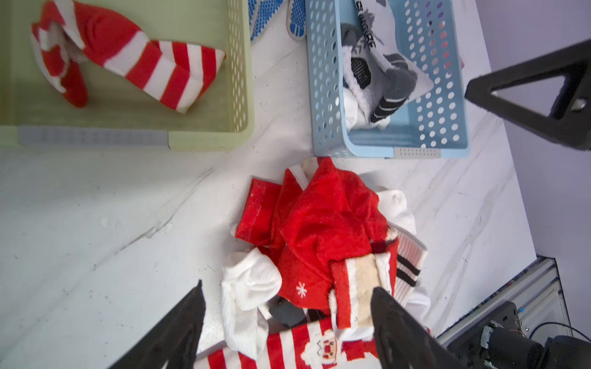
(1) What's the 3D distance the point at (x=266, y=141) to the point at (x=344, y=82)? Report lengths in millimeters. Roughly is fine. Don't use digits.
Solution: One hundred fifty-three millimetres.
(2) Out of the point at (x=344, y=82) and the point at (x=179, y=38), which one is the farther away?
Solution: The point at (x=344, y=82).
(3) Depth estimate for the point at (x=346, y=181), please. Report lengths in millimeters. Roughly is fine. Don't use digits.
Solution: Two hundred thirty-five millimetres.
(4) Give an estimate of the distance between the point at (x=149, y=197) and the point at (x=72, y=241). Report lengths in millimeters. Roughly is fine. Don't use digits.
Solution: Seventy millimetres.
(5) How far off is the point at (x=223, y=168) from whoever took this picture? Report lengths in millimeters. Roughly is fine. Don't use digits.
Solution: Two hundred forty-four millimetres.
